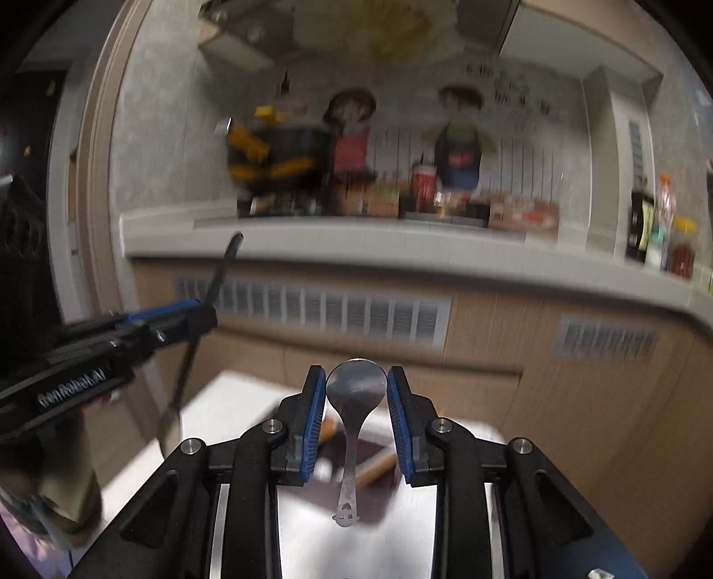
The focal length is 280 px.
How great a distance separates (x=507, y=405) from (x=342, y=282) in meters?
0.37

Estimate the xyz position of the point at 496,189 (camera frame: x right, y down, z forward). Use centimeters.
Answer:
(47.4, -38.1, 77.5)

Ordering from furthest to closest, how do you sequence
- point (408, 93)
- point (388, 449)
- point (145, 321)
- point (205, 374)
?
1. point (408, 93)
2. point (205, 374)
3. point (388, 449)
4. point (145, 321)

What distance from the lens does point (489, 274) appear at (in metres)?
0.34

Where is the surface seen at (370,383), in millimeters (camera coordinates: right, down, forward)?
(7, 33, 110)

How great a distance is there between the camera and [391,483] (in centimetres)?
24.1

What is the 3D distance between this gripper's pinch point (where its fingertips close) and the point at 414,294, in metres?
0.29

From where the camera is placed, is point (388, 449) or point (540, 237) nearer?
point (388, 449)

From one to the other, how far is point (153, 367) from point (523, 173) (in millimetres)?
1361

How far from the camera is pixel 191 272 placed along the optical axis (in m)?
0.51

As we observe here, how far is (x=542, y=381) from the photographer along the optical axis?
38.3cm

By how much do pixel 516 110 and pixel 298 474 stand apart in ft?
3.55

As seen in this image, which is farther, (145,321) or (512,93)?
(512,93)

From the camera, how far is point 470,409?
1.437ft

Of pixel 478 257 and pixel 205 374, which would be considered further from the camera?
pixel 205 374

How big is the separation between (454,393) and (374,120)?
879mm

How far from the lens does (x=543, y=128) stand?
25.16 inches

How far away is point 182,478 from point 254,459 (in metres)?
0.02

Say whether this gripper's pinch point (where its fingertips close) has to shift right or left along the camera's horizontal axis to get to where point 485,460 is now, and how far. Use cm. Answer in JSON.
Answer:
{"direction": "right", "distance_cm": 3.8}

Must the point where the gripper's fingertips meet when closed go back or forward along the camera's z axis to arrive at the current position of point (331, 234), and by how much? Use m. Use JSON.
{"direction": "forward", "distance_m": 0.252}

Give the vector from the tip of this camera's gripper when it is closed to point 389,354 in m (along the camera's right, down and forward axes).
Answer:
(0.056, 0.050, 0.318)

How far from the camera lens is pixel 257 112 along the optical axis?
0.50 meters

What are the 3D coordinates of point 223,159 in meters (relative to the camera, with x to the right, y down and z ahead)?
(-0.496, -0.542, 0.853)

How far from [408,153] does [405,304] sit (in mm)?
658

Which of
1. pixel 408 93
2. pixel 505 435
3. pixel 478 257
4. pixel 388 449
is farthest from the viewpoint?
pixel 408 93

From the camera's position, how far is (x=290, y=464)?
6.5 cm

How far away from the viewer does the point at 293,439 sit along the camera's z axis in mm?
73
